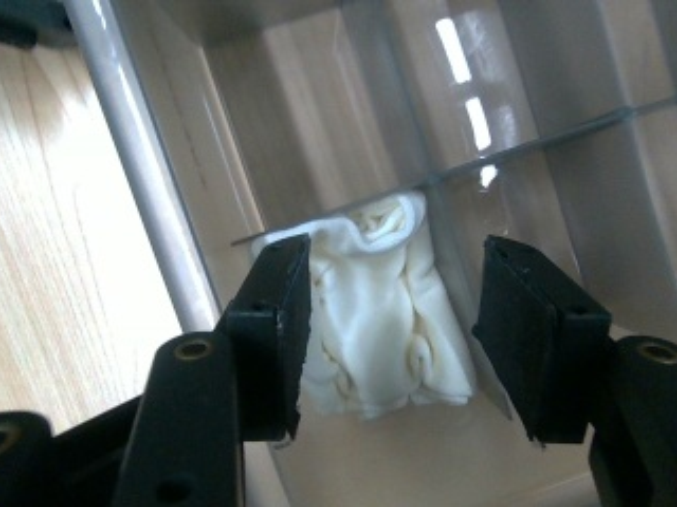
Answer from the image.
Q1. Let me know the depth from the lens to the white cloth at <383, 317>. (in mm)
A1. Around 144 millimeters.

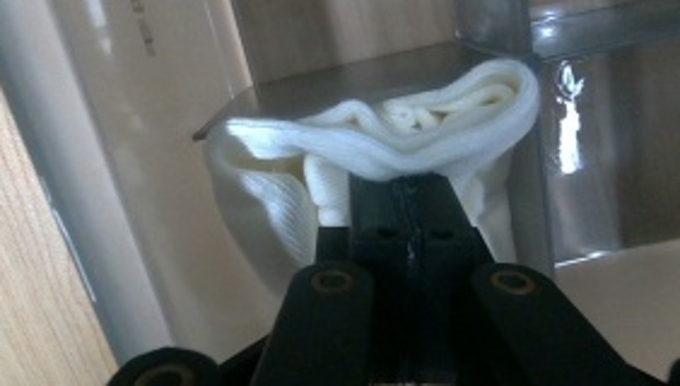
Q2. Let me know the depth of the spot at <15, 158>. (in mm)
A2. Around 141 millimeters.

